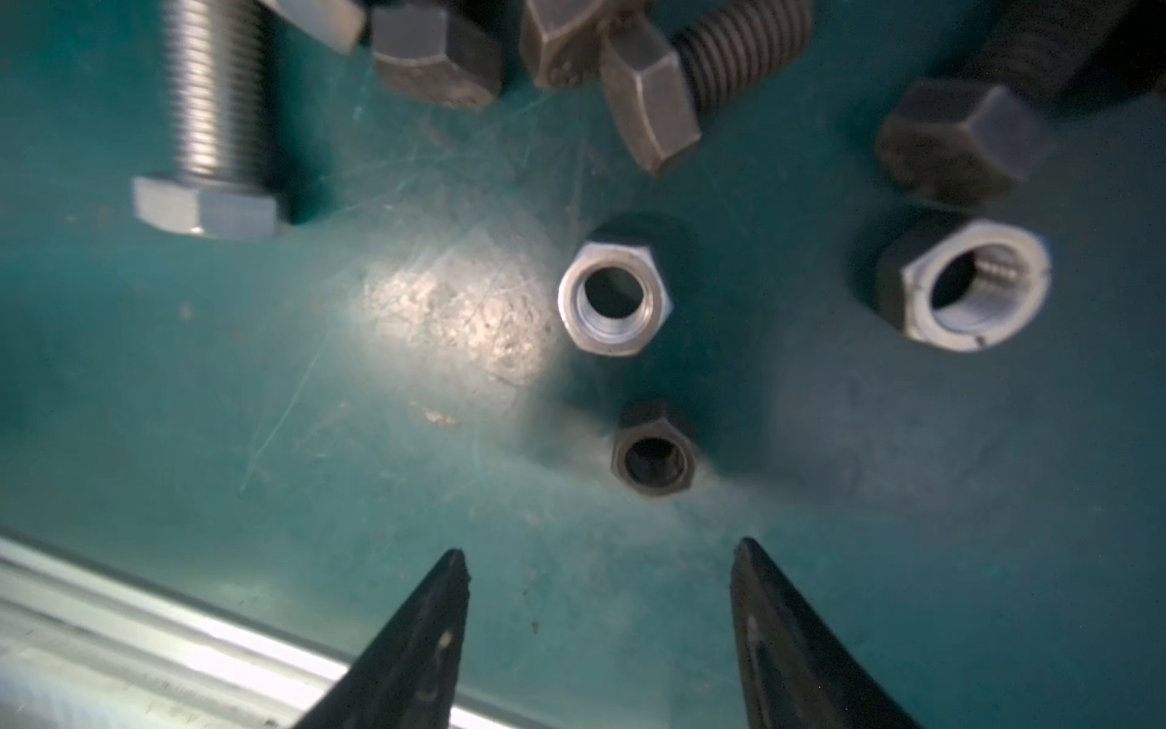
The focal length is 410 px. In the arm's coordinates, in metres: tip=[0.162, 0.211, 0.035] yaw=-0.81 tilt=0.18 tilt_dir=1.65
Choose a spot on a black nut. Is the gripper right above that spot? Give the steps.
Black nut: at (654, 457)
Going straight down, the gripper lands at: (596, 503)
Offset right in the picture ≈ 0.016 m
Offset up in the picture ≈ 0.021 m
Picture right, in the arm's axes = (cos(yaw), sin(yaw)) = (cos(-0.81), sin(-0.81)) = (0.689, -0.724)
Picture up, in the arm's axes = (-sin(yaw), cos(yaw)) = (0.724, 0.689)
Move = offset right × picture right + offset up × picture up = 0.016 × (0.689, -0.724) + 0.021 × (0.724, 0.689) = (0.026, 0.003) m
Goal = tip + move = (0.162, 0.211) + (0.026, 0.003) = (0.188, 0.214) m
Distance to move = √(0.026² + 0.003²) = 0.026 m
Lined up (within 0.02 m)? 0.026 ≥ 0.02, so no
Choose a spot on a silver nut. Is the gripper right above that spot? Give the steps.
Silver nut: at (614, 296)
Going straight down, the gripper lands at: (596, 503)
Offset right in the picture ≈ 0.004 m
Offset up in the picture ≈ 0.058 m
Picture right, in the arm's axes = (cos(yaw), sin(yaw)) = (cos(-0.81), sin(-0.81)) = (0.689, -0.724)
Picture up, in the arm's axes = (-sin(yaw), cos(yaw)) = (0.724, 0.689)
Move = offset right × picture right + offset up × picture up = 0.004 × (0.689, -0.724) + 0.058 × (0.724, 0.689) = (0.045, 0.037) m
Goal = tip + move = (0.162, 0.211) + (0.045, 0.037) = (0.207, 0.248) m
Distance to move = √(0.045² + 0.037²) = 0.058 m
Lined up (within 0.02 m)? 0.058 ≥ 0.02, so no
